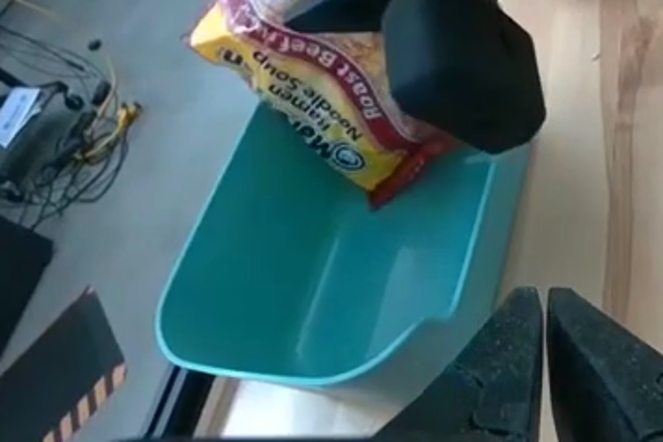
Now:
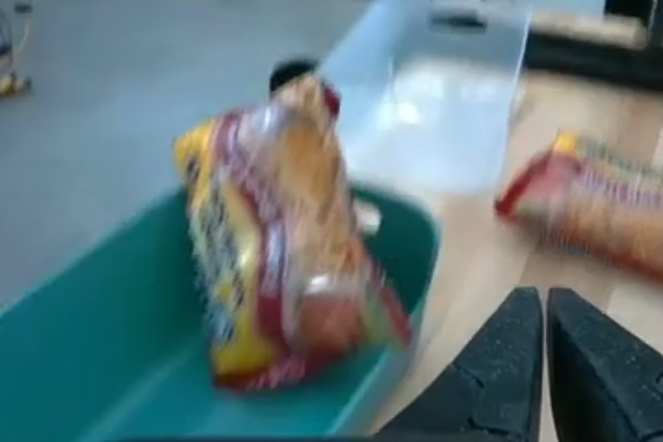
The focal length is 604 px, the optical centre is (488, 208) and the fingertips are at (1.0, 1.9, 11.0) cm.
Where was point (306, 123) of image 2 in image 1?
out of view
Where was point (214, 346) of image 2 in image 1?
[352, 172]
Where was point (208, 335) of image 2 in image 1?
[343, 168]
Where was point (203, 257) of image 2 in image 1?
[305, 119]
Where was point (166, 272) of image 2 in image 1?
[288, 150]
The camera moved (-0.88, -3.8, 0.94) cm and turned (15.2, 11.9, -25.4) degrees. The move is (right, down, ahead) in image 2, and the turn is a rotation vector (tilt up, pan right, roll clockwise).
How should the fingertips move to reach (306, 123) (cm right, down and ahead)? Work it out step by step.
In image 1: out of view, so can't triangulate
Estimated depth ≈ 27.2 cm
Right of the camera = (x − centre x) × depth / focal length = (306 − 488) × 27.2 / 604 = -8.2 cm
Down from the camera = (y − centre y) × depth / focal length = (123 − 208) × 27.2 / 604 = -3.8 cm
Offset = (right, down, depth) − fingertips = (-8.2, -3.8, 27.2) − (1.0, 1.9, 11.0) = (-9.2, -5.7, 16.2) cm
If I closed now, would that point be between the fingertips? no
